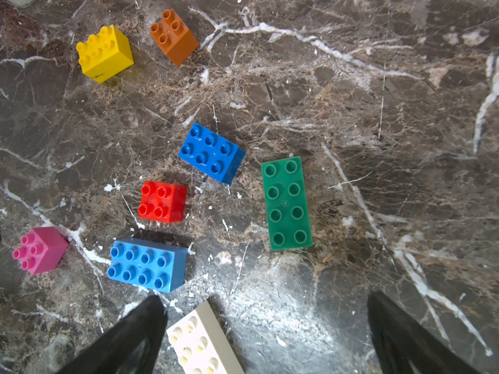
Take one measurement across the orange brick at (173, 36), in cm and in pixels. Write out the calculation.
Physical span ≈ 3.1 cm
Opposite edges: (160, 47), (187, 26)
Span in the image = √((187 − 160)² + (47 − 26)²) = 34 px
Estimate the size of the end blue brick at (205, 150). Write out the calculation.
Physical span ≈ 5.2 cm
Opposite edges: (185, 139), (237, 168)
Span in the image = √((237 − 185)² + (168 − 139)²) = 60 px
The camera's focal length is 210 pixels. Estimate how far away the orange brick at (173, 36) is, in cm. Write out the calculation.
Depth = focal length × physical span / span in the image = 210 × 3.1 / 34 = 19.1 cm
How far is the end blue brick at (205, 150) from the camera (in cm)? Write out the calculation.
Depth = focal length × physical span / span in the image = 210 × 5.2 / 60 = 18.2 cm
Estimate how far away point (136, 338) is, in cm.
7.6
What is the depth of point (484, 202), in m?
0.15
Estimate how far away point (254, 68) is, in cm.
19.7
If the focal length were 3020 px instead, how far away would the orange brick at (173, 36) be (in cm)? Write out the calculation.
Depth = focal length × physical span / span in the image = 3020 × 3.1 / 34 = 275.4 cm
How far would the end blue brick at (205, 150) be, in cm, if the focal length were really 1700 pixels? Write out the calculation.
Depth = focal length × physical span / span in the image = 1700 × 5.2 / 60 = 147.3 cm
